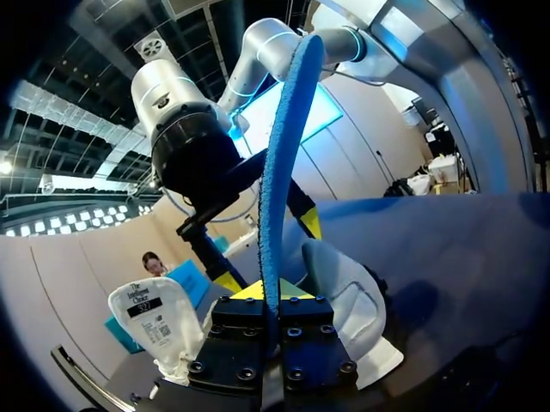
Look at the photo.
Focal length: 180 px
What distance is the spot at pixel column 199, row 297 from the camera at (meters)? 0.55 metres
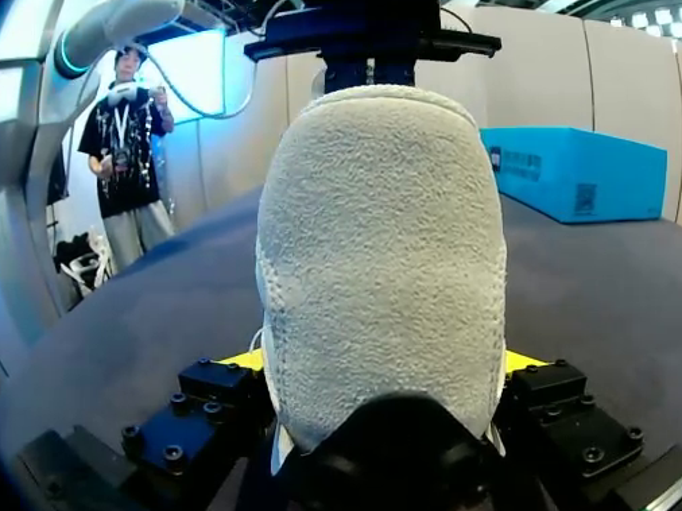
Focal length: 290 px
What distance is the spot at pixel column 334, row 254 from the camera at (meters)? 0.06 metres
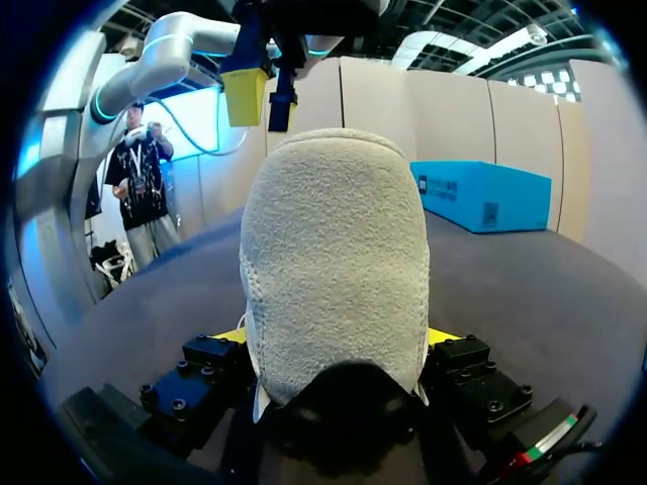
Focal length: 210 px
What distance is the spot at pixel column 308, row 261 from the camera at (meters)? 0.06 metres
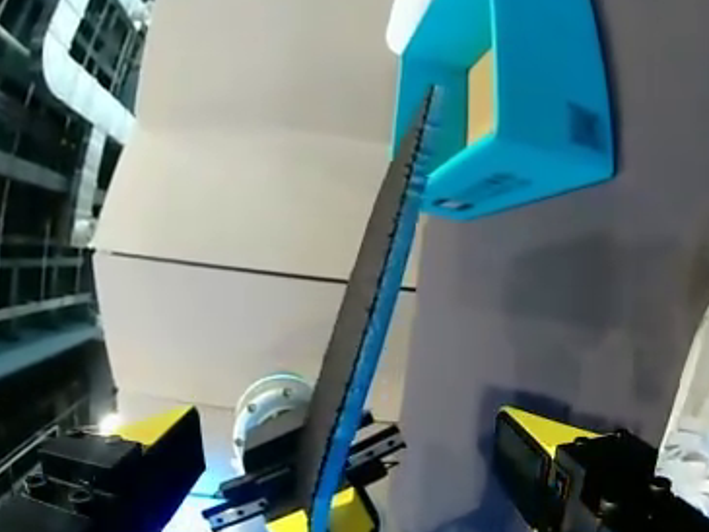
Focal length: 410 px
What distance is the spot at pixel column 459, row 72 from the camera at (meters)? 0.68 metres
